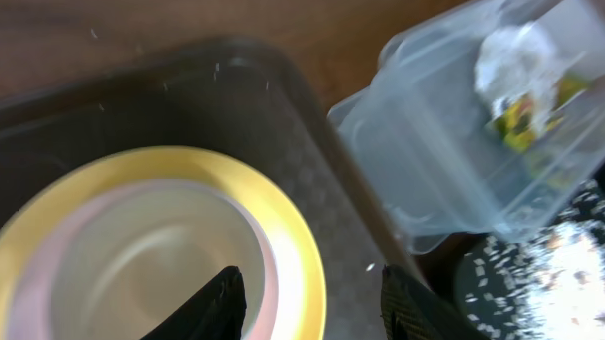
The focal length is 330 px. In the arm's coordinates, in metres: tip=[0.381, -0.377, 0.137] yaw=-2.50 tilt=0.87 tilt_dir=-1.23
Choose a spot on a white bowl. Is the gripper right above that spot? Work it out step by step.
White bowl: at (137, 250)
Spot straight below the gripper: (240, 285)
Gap right in the picture ≈ -0.066 m
Gap up in the picture ≈ 0.019 m
Picture right, in the arm's axes = (cos(yaw), sin(yaw)) = (cos(-2.50), sin(-2.50)) = (-0.801, -0.598)
Picture up, in the arm's axes = (-sin(yaw), cos(yaw)) = (0.598, -0.801)
Move = gap right × picture right + gap up × picture up = -0.066 × (-0.801, -0.598) + 0.019 × (0.598, -0.801) = (0.064, 0.024) m
New position = tip + move = (0.381, -0.377) + (0.064, 0.024) = (0.445, -0.353) m
Distance to move = √(0.064² + 0.024²) = 0.068 m
Lined up (within 0.02 m)? 0.068 ≥ 0.02, so no
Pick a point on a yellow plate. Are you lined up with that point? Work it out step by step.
Yellow plate: at (154, 162)
Spot straight below the gripper: (240, 285)
Gap right in the picture ≈ -0.063 m
Gap up in the picture ≈ 0.073 m
Picture right, in the arm's axes = (cos(yaw), sin(yaw)) = (cos(-2.50), sin(-2.50)) = (-0.801, -0.598)
Picture up, in the arm's axes = (-sin(yaw), cos(yaw)) = (0.598, -0.801)
Move = gap right × picture right + gap up × picture up = -0.063 × (-0.801, -0.598) + 0.073 × (0.598, -0.801) = (0.094, -0.021) m
New position = tip + move = (0.381, -0.377) + (0.094, -0.021) = (0.475, -0.398) m
Distance to move = √(0.094² + (-0.021)²) = 0.096 m
Lined up (within 0.02 m)? 0.096 ≥ 0.02, so no
